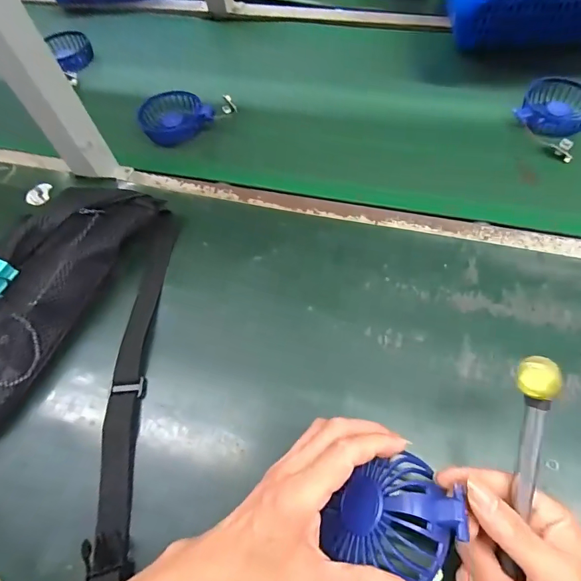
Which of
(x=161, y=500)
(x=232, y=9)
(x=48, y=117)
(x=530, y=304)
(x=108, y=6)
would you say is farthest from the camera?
(x=108, y=6)

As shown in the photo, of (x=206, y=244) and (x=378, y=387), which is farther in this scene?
(x=206, y=244)

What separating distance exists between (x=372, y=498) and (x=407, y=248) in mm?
257

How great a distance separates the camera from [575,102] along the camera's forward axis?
19.44 inches

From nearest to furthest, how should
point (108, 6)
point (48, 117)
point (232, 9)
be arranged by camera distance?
1. point (48, 117)
2. point (232, 9)
3. point (108, 6)

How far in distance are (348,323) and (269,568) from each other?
0.216 m

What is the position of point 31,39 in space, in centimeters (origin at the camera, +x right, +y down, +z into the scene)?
(-24.6, -24.1, 38.4)

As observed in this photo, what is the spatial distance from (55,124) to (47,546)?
396 mm

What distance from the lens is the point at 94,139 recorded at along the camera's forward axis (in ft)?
1.582

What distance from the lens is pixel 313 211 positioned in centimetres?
47.7

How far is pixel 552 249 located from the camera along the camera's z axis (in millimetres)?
423

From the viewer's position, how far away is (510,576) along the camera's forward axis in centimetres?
24.9

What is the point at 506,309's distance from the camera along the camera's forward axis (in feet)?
1.288

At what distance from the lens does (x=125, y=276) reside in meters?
0.444

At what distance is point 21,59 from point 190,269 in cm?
25.1

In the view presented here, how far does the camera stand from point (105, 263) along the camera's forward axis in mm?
438

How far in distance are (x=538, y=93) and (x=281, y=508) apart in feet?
1.834

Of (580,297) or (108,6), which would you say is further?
(108,6)

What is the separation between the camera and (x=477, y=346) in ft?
1.243

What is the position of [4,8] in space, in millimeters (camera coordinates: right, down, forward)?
(-250, -248, 352)

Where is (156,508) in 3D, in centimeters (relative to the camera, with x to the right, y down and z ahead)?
(-10.8, 17.6, 35.2)

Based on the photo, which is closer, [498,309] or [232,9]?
[498,309]

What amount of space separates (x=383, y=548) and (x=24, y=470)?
0.316m
